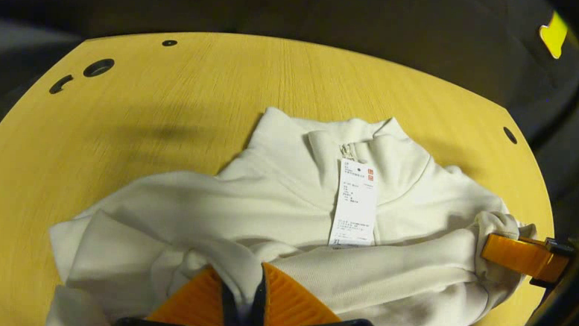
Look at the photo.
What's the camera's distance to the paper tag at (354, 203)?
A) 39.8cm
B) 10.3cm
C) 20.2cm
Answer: C)
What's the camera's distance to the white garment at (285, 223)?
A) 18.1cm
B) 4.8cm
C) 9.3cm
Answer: A)
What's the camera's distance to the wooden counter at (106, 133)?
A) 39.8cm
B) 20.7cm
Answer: B)
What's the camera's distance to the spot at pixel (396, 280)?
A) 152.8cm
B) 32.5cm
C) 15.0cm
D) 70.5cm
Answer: C)
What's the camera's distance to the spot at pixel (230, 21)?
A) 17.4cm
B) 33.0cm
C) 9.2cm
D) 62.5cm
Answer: B)
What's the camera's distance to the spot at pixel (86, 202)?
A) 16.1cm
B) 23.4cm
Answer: A)
